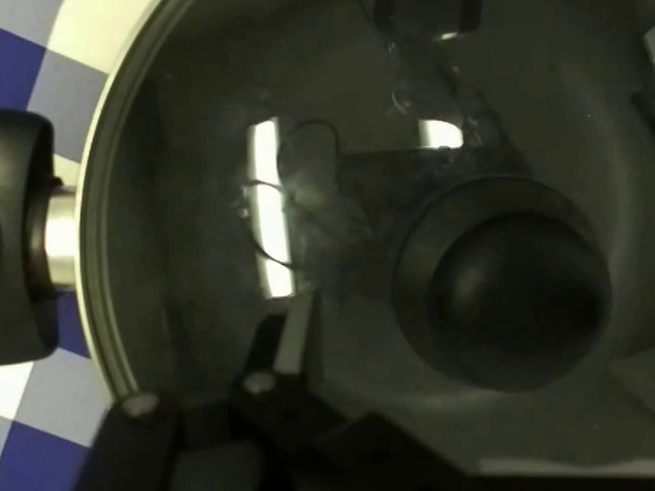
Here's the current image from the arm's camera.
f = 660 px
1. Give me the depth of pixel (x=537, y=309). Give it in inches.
6.2 in
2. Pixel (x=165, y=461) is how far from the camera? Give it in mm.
97 mm
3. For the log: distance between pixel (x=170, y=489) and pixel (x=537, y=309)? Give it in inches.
3.8 in
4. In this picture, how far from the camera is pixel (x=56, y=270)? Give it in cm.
22.1 cm
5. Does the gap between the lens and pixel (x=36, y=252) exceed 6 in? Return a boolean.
true
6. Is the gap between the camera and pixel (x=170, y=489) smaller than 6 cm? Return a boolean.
false
